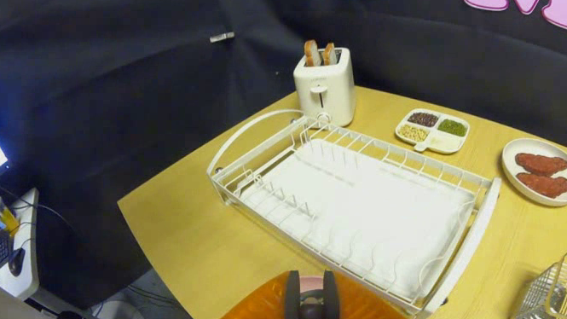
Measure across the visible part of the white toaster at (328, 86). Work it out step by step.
Real size ≈ 12.5 cm
Edges: (296, 91), (353, 84)
Size in pixels = √((353 - 296)² + (91 - 84)²) = 57 px
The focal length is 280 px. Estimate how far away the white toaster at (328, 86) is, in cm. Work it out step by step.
Distance = focal length · real size / size in pixels = 280 · 12.5 / 57 = 61.4 cm
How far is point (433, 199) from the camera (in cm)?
43.0
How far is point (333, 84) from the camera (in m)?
0.566
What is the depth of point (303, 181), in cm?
51.2
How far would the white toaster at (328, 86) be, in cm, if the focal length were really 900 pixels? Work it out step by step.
Distance = focal length · real size / size in pixels = 900 · 12.5 / 57 = 197.4 cm
